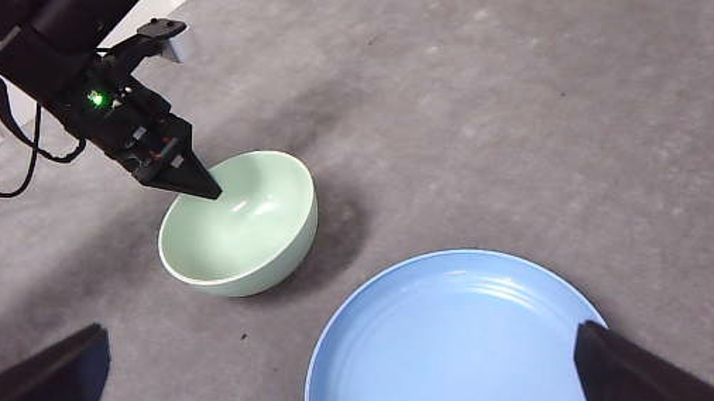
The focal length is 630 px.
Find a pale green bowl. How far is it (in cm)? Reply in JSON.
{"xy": [239, 222], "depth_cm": 56.7}
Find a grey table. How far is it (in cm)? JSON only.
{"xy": [515, 67], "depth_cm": 61.8}
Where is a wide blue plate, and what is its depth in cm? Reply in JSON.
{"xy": [456, 390], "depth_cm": 41.5}
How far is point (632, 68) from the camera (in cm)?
57.3
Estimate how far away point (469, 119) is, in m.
0.587
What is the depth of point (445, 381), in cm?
42.0
